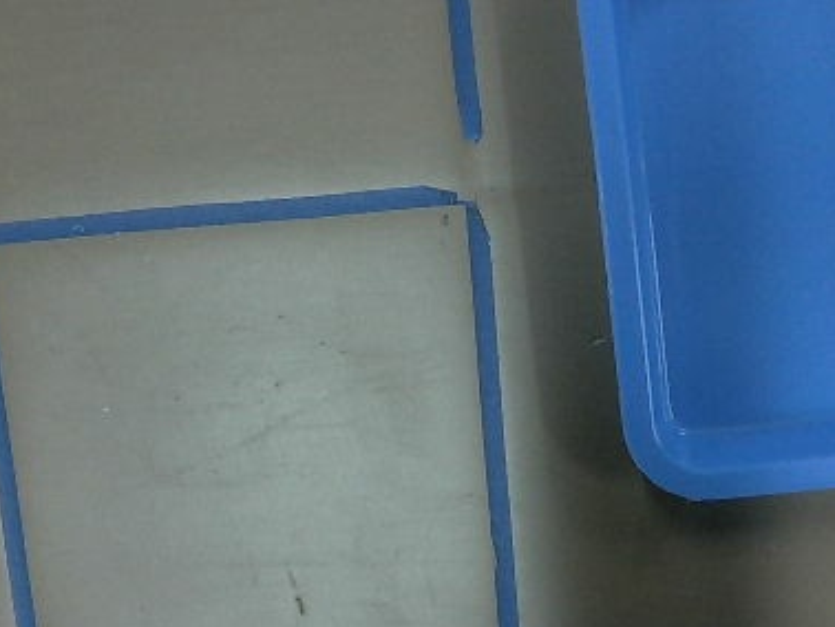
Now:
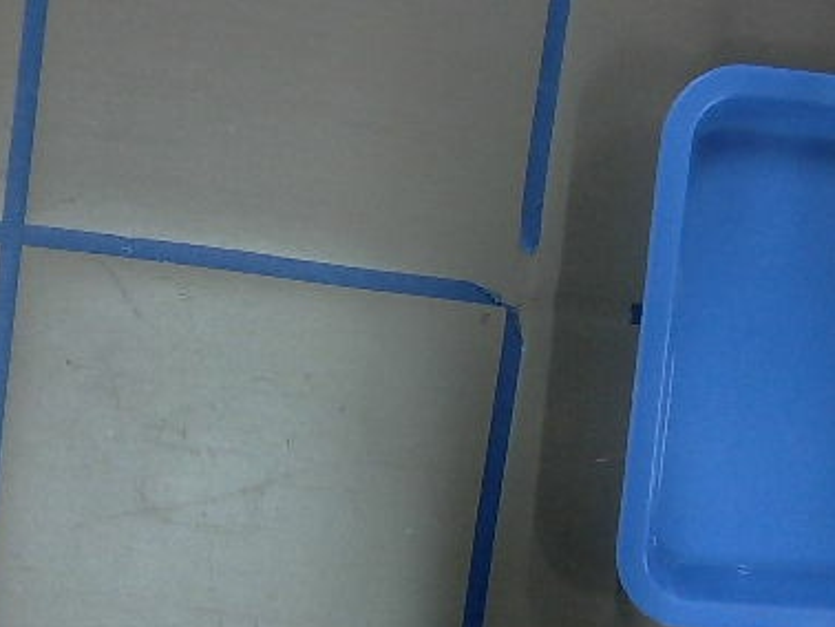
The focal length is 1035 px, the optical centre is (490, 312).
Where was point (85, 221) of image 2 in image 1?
[33, 209]
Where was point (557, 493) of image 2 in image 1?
[559, 384]
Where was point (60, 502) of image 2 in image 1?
[77, 484]
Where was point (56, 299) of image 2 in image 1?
[25, 290]
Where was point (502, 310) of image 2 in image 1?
[460, 207]
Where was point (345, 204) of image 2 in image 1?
[276, 133]
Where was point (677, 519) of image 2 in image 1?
[690, 388]
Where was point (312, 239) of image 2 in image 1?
[252, 177]
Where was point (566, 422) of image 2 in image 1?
[552, 310]
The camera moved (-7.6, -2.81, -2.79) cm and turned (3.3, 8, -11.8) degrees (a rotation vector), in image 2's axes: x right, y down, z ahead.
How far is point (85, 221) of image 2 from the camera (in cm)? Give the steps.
In image 1: (33, 209)
Lens distortion: small
With the camera's turn undone = (33, 209) rotated by (-3.3, -8, 11.8) degrees = (-120, 150)
Parallax in x = -120 - 85 = -205 px
Pixels from centre = -120 - 490 = -610 px
Depth = (focal length · move right - pixels from centre · move ahead) / parallax = (1035 · (-7.6) - (-610) · (-2.79)) / (-205) = (-7866 - 1701.9) / (-205) = -9567.9 / (-205) = 46.7 cm
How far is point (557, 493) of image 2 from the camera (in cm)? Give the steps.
In image 1: (559, 384)
Lens distortion: small
With the camera's turn undone = (559, 384) rotated by (-3.3, -8, 11.8) degrees = (393, 442)
Parallax in x = 393 - 557 = -164 px
Pixels from centre = 393 - 490 = -97 px
Depth = (focal length · move right - pixels from centre · move ahead) / parallax = (1035 · (-7.6) - (-97) · (-2.79)) / (-164) = (-7866 - 270.63) / (-164) = -8136.63 / (-164) = 49.6 cm
